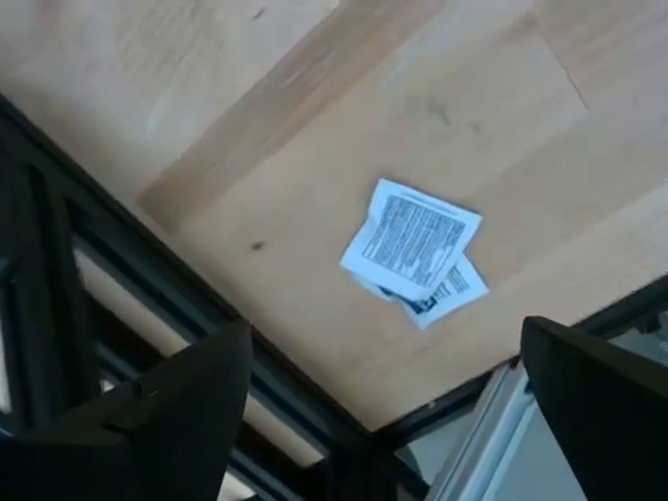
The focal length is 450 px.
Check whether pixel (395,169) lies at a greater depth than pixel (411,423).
No
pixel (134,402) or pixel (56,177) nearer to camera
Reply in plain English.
Comparing pixel (134,402) and pixel (56,177), the smaller distance from the camera belongs to pixel (134,402).
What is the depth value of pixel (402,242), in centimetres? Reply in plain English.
The camera is separated from pixel (402,242) by 20.8 cm.
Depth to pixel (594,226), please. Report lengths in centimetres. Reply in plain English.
Pixel (594,226) lies at roughly 19.9 cm from the camera.
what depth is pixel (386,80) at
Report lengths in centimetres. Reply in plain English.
Seen from the camera, pixel (386,80) lies at a depth of 17.7 cm.
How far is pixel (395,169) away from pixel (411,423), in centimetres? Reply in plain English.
The segment joining pixel (395,169) and pixel (411,423) has a length of 15.6 cm.
